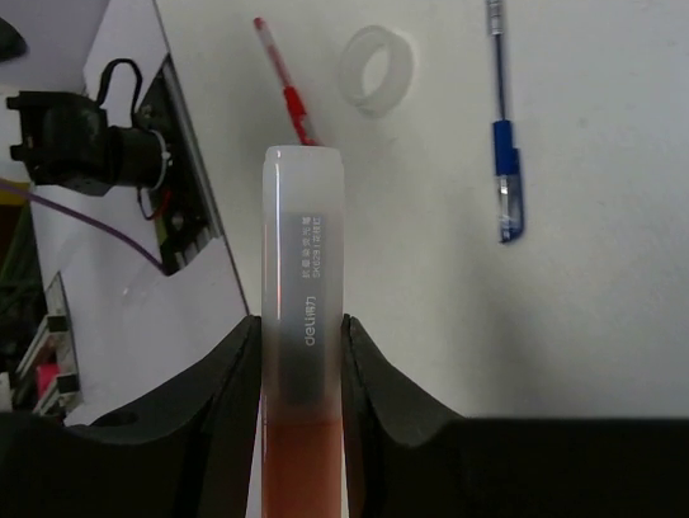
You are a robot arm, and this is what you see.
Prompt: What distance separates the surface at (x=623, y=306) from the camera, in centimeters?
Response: 23.4 cm from the camera.

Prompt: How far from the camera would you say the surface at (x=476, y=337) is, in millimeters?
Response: The camera is 287 mm from the surface at (x=476, y=337).

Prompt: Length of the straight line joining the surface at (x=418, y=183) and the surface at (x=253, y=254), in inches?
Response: The distance is about 7.2 in.

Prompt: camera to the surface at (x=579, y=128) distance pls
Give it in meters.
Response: It's 0.249 m away.

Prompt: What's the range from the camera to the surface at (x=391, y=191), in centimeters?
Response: I'd say 33.1 cm.

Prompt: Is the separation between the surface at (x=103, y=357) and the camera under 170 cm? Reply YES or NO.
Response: YES

